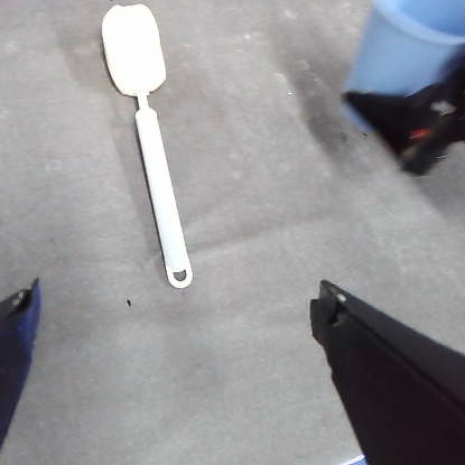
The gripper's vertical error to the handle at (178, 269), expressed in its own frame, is 12 centimeters down.
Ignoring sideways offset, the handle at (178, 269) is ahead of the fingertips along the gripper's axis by 23 centimeters.
